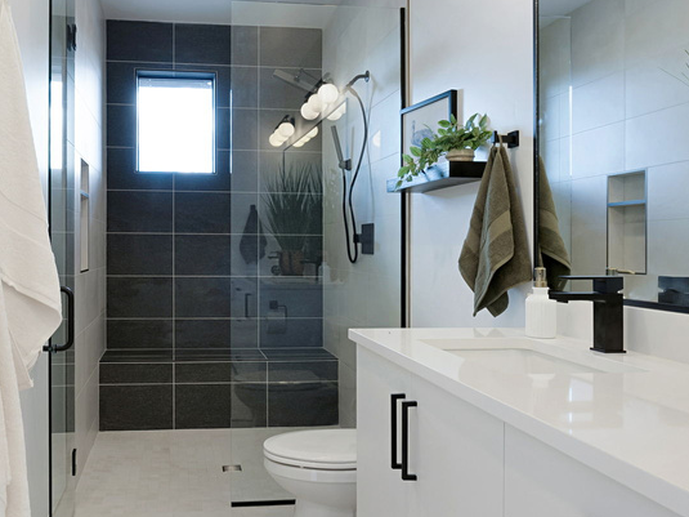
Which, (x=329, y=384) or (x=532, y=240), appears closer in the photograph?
(x=532, y=240)

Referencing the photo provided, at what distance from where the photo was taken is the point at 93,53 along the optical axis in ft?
11.9

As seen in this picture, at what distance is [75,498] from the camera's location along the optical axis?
283 cm

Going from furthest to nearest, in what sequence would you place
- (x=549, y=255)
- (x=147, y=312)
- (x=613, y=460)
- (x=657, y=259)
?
1. (x=147, y=312)
2. (x=549, y=255)
3. (x=657, y=259)
4. (x=613, y=460)

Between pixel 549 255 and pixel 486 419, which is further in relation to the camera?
pixel 549 255

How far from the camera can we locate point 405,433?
1484mm

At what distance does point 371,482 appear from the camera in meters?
1.79

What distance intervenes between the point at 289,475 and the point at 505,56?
151 centimetres

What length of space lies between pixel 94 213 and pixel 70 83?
1294mm

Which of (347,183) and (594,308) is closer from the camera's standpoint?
(594,308)

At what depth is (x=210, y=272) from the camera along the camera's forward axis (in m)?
4.47

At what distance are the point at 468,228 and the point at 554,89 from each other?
591 mm

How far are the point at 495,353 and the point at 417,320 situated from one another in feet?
3.45

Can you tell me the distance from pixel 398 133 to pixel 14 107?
189cm

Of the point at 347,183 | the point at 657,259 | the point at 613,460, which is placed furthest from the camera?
the point at 347,183

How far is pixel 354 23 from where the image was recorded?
298 centimetres

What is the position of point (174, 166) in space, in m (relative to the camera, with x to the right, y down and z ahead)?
(-1.16, -0.62, 4.43)

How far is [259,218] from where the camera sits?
2.89m

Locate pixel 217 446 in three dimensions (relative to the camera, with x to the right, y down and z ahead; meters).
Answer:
(-0.74, 1.08, 3.80)

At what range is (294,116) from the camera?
285 centimetres

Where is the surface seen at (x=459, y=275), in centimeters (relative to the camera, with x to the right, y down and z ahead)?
(39, 6, 245)

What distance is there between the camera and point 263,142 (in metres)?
2.85

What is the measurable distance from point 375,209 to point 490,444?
187 centimetres
